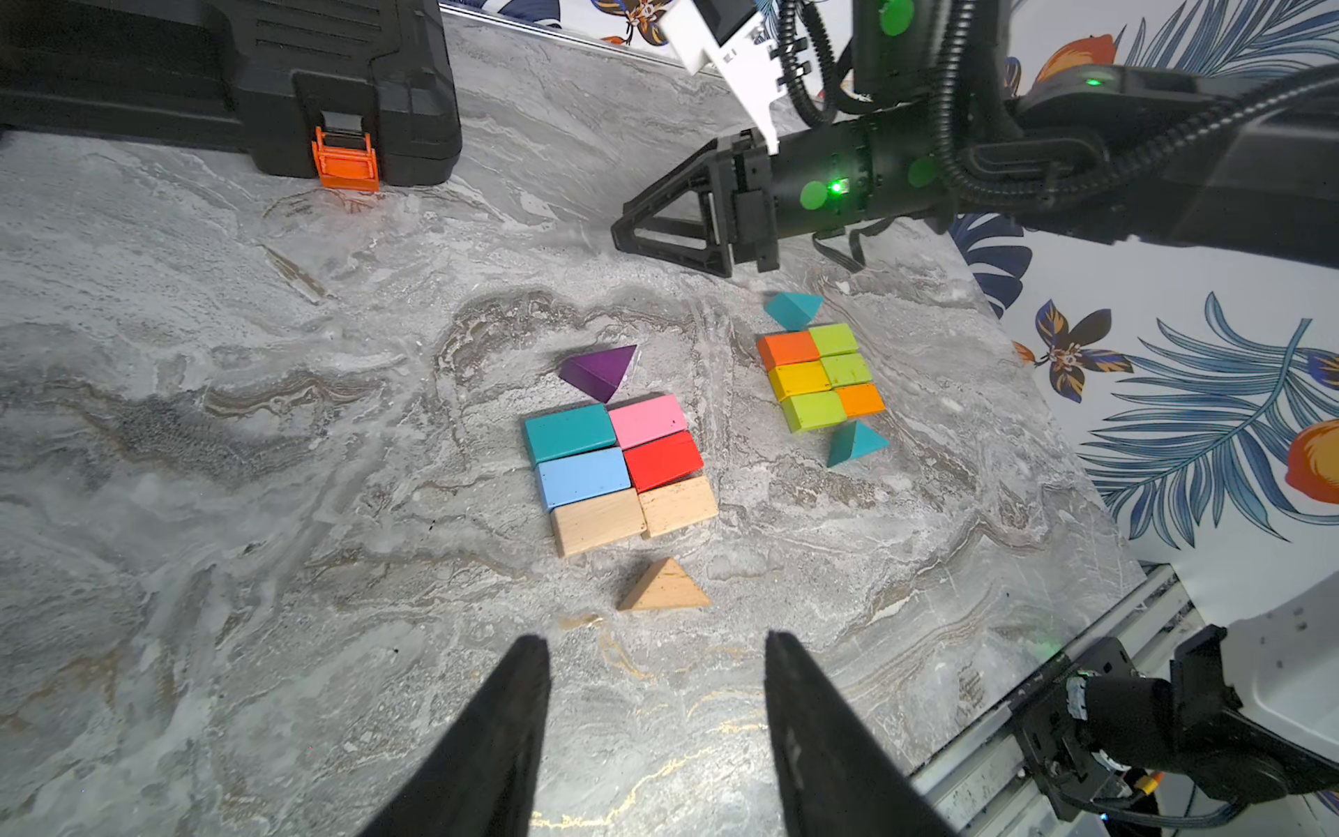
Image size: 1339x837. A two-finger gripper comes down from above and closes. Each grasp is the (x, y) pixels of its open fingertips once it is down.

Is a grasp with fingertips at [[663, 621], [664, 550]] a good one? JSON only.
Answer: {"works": true}

